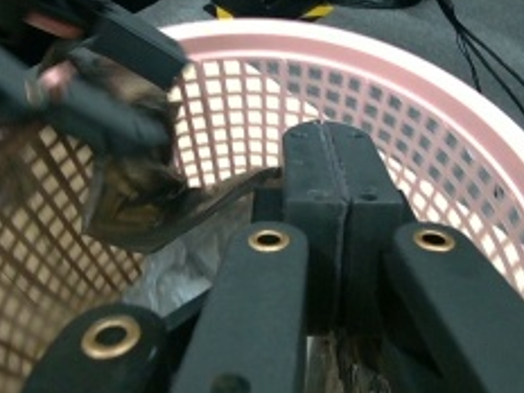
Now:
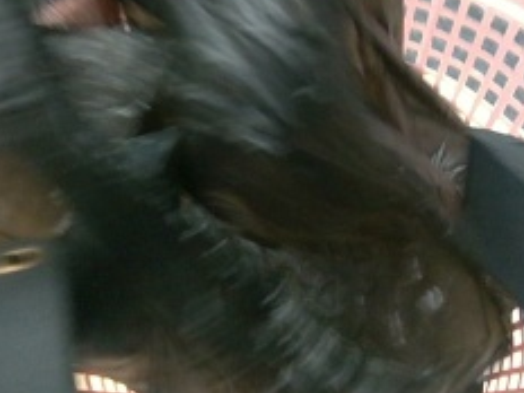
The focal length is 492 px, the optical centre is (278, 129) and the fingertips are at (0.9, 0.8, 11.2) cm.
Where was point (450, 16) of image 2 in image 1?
[374, 104]
